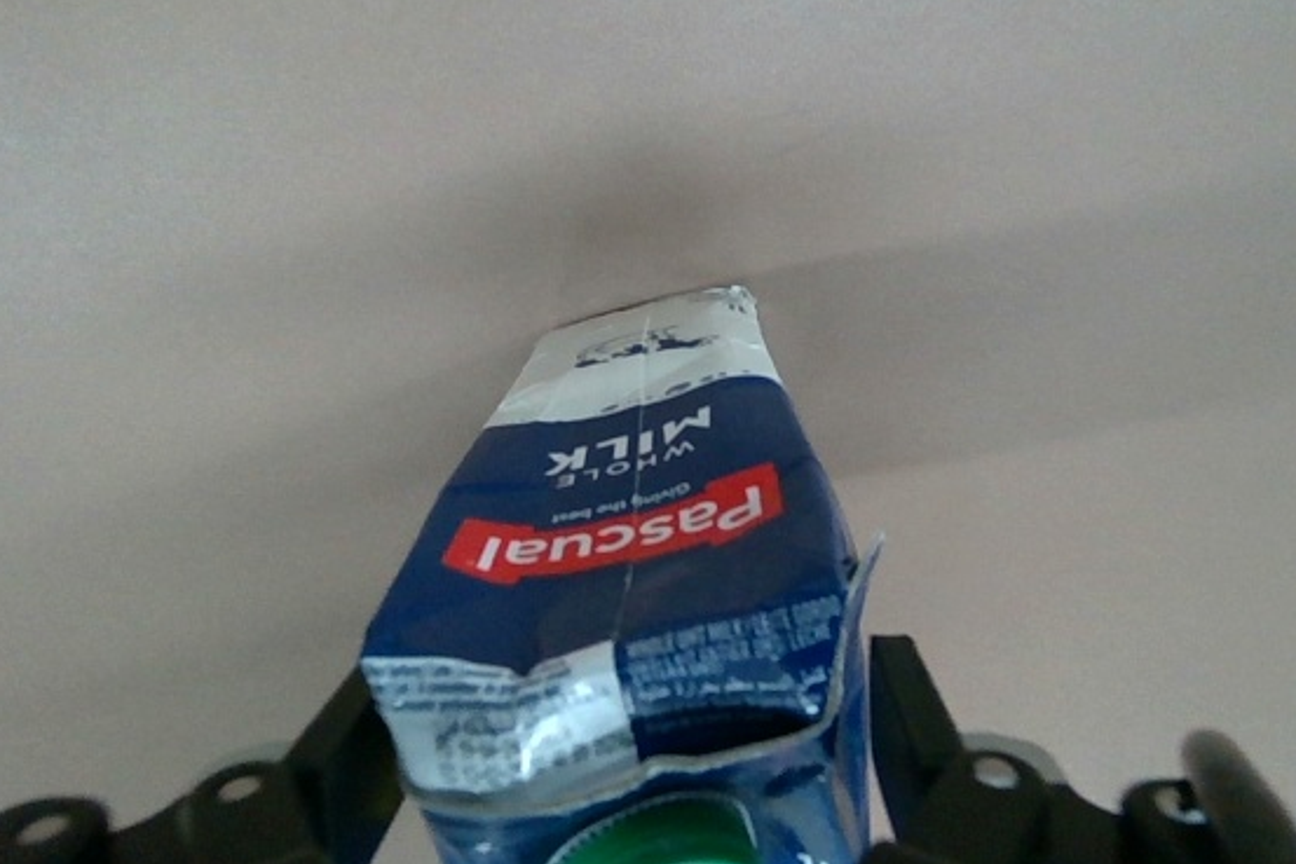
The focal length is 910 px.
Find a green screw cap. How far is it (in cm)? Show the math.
Pixel: (685, 844)
Opposite edges: (568, 844), (753, 844)
Size in the image = 753 - 568 = 185 px
True size ≈ 2.5 cm
Distance from the camera = focal length × true size / size in the image = 910 × 2.5 / 185 = 12.3 cm
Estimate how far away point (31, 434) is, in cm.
33.4
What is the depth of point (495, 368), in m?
0.320
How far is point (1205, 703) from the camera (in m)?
0.358
